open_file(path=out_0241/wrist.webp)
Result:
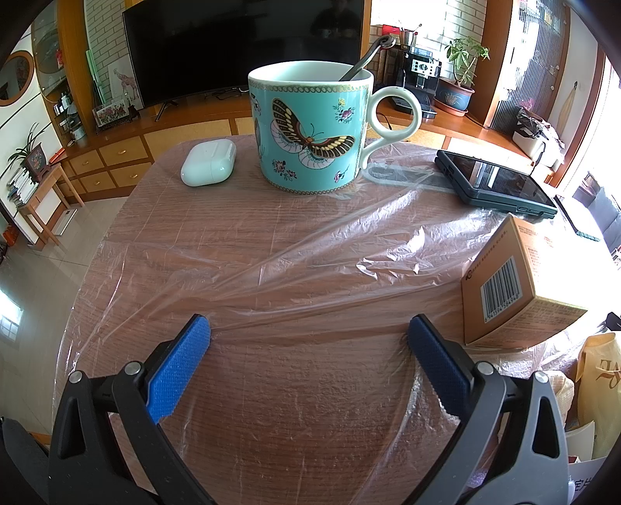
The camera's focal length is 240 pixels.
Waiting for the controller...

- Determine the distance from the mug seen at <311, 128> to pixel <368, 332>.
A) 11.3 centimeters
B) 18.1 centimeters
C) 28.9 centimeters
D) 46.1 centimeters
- A
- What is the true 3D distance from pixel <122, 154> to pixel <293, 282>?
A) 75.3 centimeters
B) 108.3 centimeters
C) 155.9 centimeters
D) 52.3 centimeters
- C
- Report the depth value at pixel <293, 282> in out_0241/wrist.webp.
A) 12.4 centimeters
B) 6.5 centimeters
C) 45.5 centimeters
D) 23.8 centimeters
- A
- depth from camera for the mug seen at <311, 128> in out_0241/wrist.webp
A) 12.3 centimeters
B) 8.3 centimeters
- A
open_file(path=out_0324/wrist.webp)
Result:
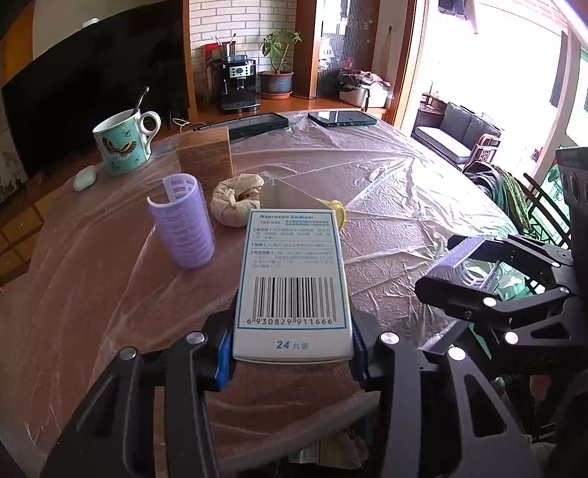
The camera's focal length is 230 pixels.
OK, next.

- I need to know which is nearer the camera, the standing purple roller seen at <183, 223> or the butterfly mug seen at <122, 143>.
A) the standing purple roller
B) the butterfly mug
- A
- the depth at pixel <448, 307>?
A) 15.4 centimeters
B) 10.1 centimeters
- B
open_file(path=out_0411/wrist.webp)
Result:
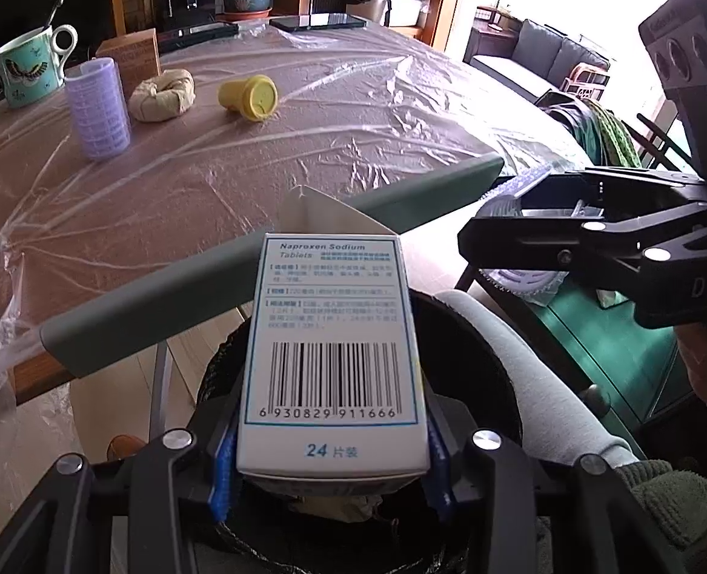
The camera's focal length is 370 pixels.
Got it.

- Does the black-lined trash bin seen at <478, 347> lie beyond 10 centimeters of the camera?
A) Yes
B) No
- A
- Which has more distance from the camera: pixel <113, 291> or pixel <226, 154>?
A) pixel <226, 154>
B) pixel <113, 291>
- A
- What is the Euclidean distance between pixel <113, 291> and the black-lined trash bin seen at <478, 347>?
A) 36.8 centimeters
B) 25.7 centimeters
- B
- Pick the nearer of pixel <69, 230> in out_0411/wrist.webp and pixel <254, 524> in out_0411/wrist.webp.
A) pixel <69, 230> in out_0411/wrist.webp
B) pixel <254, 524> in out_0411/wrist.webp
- A
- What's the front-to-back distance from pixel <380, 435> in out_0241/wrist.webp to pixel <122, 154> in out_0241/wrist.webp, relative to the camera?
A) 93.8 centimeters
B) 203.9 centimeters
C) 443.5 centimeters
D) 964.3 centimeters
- A
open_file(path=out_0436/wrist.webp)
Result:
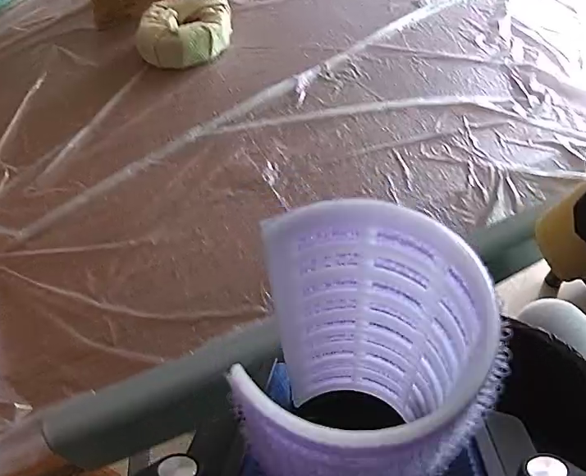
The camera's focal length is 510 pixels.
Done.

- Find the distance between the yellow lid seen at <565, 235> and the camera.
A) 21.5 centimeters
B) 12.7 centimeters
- B
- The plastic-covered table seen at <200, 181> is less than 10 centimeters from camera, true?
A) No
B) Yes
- A
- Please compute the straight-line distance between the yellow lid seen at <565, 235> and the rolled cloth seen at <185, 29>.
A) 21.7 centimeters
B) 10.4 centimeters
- A
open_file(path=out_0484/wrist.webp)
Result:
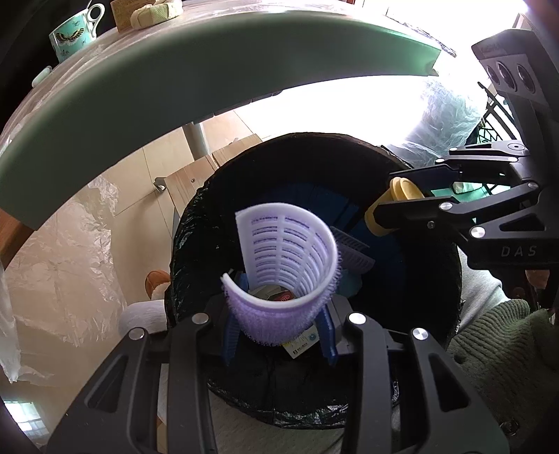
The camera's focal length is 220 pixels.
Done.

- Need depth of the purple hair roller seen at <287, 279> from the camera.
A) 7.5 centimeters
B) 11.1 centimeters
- B
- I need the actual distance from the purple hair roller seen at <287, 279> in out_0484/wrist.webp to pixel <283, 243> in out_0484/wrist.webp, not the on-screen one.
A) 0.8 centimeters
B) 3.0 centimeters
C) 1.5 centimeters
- B
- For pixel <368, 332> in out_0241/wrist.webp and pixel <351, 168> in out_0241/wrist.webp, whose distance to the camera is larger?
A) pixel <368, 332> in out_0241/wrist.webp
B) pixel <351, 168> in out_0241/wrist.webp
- B
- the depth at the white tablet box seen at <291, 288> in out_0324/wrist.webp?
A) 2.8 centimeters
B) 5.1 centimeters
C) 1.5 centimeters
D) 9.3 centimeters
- D
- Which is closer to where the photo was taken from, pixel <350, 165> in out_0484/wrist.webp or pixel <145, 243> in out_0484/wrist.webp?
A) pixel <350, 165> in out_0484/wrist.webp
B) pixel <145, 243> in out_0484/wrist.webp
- A
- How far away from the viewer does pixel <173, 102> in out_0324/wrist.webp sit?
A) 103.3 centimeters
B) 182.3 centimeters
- A
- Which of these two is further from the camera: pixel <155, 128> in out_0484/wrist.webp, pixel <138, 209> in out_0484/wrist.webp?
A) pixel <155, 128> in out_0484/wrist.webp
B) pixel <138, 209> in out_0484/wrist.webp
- B
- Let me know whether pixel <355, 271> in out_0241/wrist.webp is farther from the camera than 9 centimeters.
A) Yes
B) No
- A
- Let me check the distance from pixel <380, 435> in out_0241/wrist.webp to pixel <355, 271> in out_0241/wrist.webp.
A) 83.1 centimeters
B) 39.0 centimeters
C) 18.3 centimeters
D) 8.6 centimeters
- D
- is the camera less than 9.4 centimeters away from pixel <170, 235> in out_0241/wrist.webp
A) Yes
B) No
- B
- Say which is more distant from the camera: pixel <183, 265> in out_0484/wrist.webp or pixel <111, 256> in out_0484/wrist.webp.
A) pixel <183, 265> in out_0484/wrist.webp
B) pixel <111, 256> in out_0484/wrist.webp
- B
